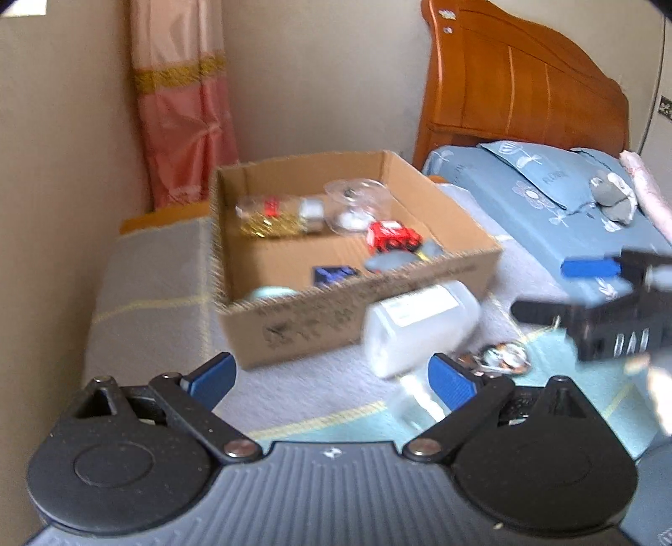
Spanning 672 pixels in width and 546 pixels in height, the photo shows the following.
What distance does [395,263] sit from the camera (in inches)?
10.70

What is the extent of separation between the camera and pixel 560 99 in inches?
38.04

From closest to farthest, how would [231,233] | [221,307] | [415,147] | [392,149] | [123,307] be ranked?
[221,307], [123,307], [231,233], [415,147], [392,149]

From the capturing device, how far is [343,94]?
3.180 ft

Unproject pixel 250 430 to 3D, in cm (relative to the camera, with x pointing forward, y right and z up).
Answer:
(20.9, -6.1, -11.1)

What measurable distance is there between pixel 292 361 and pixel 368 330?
0.07 m

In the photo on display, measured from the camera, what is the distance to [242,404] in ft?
0.73

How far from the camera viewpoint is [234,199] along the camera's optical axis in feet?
1.28

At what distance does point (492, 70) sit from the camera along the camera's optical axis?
0.85 meters

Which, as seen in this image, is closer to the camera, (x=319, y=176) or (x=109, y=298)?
(x=109, y=298)

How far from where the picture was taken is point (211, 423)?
68 millimetres

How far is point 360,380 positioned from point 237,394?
0.10 m

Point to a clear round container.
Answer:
(356, 205)

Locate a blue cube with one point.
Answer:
(333,275)

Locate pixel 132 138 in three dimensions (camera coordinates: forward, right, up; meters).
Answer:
(0.566, -0.468, 0.336)

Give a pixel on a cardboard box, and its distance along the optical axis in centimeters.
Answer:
(356, 310), 23.6 centimeters

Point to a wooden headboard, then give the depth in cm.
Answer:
(516,84), 89.4 cm

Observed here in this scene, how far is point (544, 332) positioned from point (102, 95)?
777 millimetres

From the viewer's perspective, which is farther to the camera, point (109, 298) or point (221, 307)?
point (109, 298)

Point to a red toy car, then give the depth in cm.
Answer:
(393, 237), 31.0 cm

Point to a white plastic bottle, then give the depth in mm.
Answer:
(419,328), 216 mm

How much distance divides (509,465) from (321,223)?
310mm

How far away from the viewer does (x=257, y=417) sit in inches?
8.58
